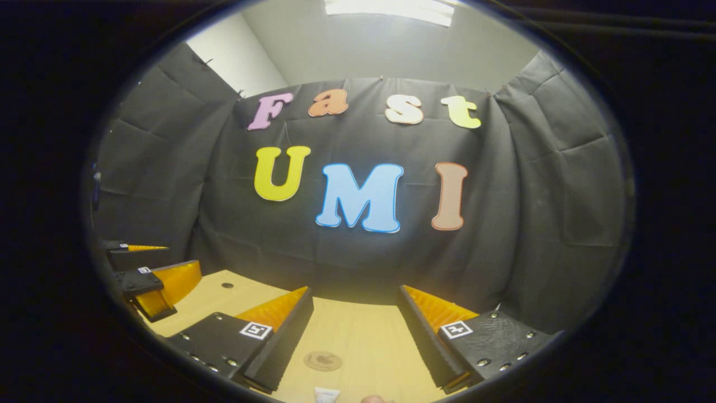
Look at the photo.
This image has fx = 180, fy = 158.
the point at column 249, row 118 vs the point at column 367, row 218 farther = The point at column 249, row 118
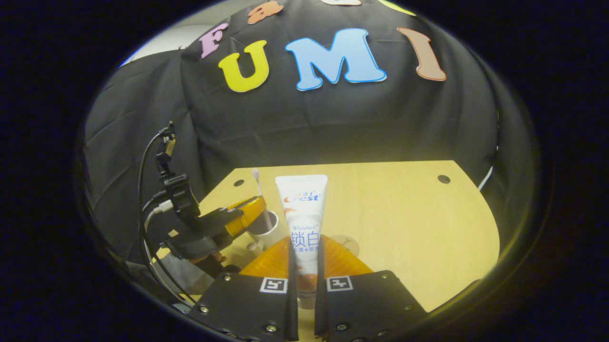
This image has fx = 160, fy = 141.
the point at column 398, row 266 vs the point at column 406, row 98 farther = The point at column 406, row 98
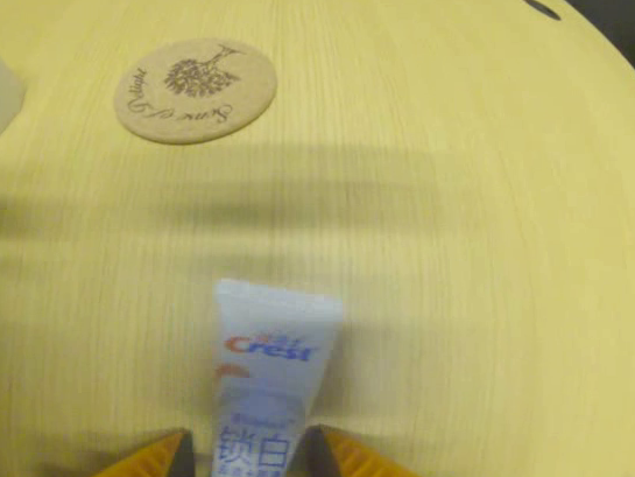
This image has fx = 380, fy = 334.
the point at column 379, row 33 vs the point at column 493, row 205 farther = The point at column 379, row 33
